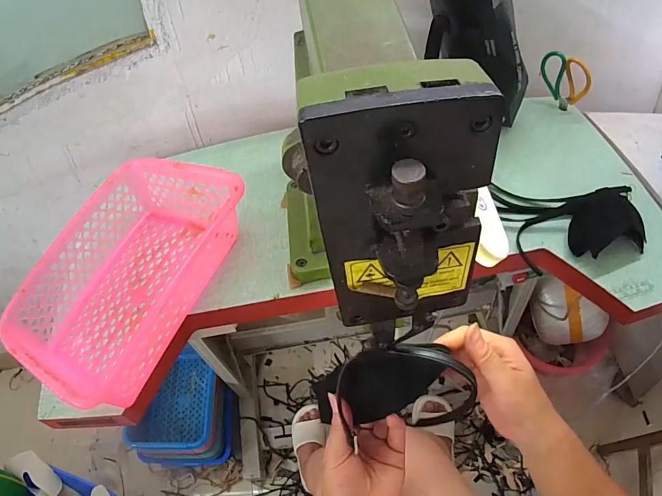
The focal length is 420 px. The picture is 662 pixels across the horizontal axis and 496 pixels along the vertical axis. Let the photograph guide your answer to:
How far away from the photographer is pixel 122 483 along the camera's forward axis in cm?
111.0

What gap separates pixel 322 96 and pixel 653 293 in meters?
0.55

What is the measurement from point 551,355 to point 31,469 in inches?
67.87

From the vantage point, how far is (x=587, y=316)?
952mm

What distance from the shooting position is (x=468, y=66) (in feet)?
0.49

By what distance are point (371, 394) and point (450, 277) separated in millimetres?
128

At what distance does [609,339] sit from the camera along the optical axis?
3.583 feet

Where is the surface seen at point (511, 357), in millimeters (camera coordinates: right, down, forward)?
(147, 89, 313)

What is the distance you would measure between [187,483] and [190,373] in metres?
0.36

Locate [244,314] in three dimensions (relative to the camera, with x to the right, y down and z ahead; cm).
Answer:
(-12.3, 9.3, 57.9)

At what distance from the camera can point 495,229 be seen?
25.1 cm

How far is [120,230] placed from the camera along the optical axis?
2.120 feet

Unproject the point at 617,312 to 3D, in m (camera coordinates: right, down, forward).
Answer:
(0.379, 0.082, 0.458)

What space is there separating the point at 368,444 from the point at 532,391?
145 millimetres

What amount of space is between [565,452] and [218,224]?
0.48 m

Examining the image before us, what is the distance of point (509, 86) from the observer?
0.61m

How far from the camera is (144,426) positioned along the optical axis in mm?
1136

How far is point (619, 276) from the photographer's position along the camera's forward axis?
1.563 ft
